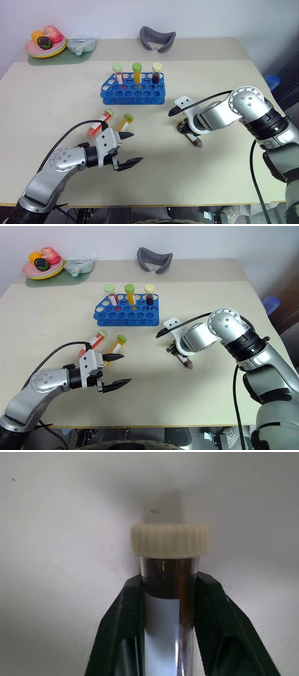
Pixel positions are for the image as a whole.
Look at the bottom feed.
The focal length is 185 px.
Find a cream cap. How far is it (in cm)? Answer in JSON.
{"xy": [169, 541], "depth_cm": 6.9}
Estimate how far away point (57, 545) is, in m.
0.10
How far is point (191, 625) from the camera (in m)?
0.08
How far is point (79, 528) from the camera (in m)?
0.10
